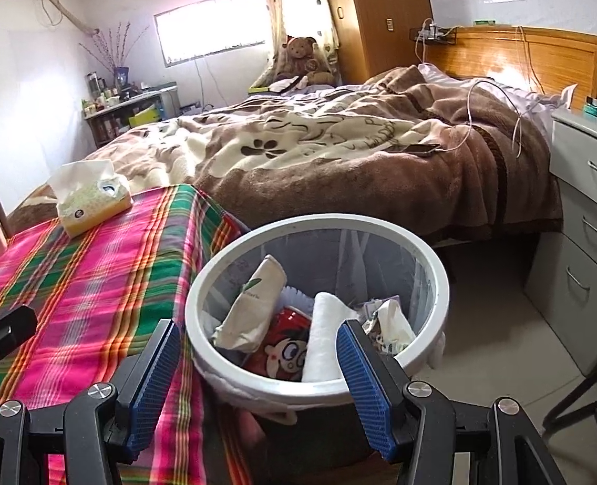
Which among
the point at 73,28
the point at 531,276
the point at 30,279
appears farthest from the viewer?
the point at 73,28

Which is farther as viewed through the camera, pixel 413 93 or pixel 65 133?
pixel 65 133

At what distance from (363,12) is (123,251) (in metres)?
2.06

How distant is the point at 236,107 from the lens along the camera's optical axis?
168.6cm

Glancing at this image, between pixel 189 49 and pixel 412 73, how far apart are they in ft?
6.51

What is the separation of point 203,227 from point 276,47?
2348 millimetres

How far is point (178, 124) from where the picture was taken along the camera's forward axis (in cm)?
146.8

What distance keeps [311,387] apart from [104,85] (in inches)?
120.65

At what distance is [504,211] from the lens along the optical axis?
2.292 feet

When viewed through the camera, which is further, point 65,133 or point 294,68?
point 294,68

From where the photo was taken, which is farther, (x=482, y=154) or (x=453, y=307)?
(x=453, y=307)

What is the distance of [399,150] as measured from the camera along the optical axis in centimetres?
75.9

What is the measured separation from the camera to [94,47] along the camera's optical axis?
2.06m

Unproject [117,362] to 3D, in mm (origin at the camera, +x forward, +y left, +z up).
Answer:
(229, 150, -103)

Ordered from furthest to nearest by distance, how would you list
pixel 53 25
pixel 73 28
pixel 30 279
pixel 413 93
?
1. pixel 73 28
2. pixel 53 25
3. pixel 413 93
4. pixel 30 279

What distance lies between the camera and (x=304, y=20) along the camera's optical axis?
7.324ft

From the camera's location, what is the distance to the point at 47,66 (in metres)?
1.55

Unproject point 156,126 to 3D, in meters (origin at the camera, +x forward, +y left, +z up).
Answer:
(1.570, 0.757, 0.641)

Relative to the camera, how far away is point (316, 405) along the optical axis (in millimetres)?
190

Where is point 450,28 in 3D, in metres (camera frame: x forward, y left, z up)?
(1.392, -0.909, 1.192)

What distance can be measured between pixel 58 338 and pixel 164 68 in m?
2.83

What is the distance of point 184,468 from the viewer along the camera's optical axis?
6.17 inches

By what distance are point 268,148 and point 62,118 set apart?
196.2cm
